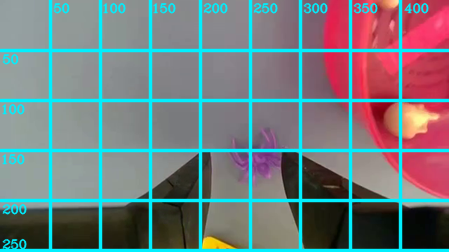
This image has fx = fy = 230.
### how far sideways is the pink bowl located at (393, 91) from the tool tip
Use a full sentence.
Seen from the wrist camera, the pink bowl located at (393, 91) is offset from the fingertips by 70 mm to the right.

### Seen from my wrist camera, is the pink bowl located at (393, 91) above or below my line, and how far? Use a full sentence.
To bring the jaws onto the pink bowl located at (393, 91) vertically in the wrist view, the gripper should travel 34 mm up.

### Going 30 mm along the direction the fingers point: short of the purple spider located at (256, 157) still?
no

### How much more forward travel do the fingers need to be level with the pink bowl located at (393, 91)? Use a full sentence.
The forward offset of the pink bowl located at (393, 91) from the gripper's fingertips along the gripper's pointing direction is 10 mm.

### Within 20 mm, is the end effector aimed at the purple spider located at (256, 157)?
yes

